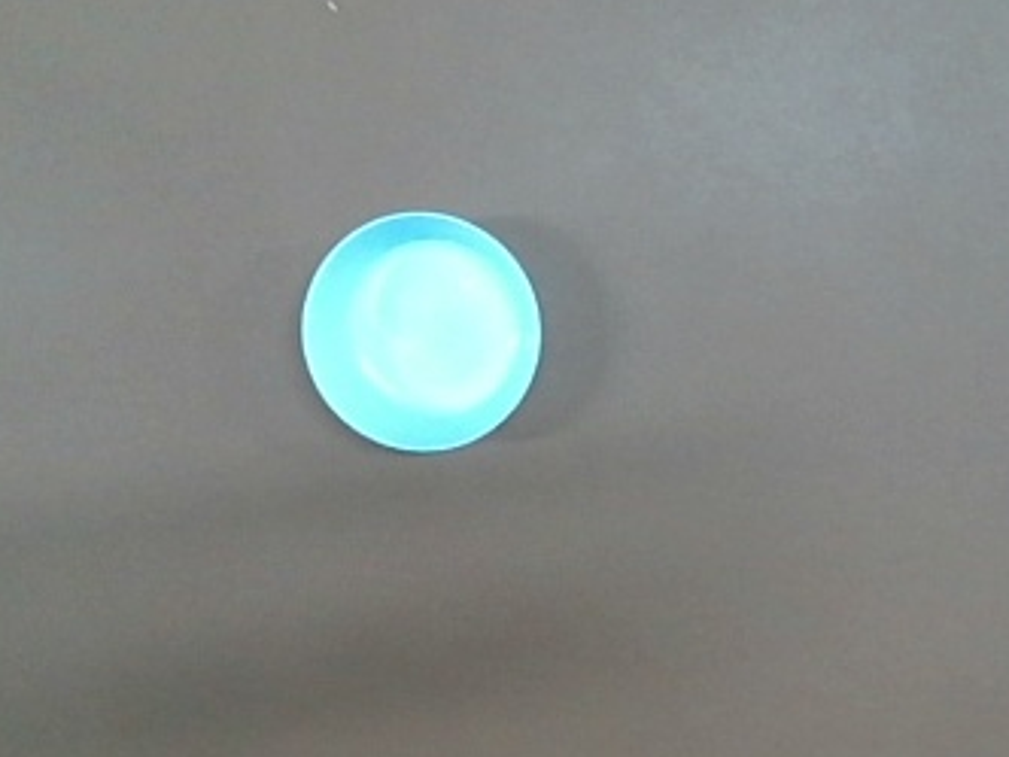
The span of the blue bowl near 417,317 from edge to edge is 12.2 centimeters.
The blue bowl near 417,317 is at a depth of 62.9 centimeters.
